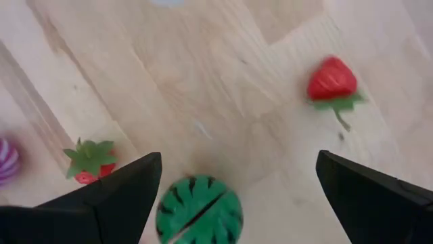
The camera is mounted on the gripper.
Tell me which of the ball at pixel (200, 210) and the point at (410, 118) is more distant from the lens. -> The point at (410, 118)
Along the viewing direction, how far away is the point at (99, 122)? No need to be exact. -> 19 cm
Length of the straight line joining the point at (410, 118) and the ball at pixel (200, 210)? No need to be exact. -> 17 cm
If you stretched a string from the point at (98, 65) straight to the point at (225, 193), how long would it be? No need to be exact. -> 15 cm
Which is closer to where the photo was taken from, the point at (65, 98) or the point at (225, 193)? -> The point at (225, 193)
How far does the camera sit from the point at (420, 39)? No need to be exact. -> 16 cm
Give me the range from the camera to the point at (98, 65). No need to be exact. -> 18 cm
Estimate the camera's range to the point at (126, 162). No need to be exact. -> 19 cm
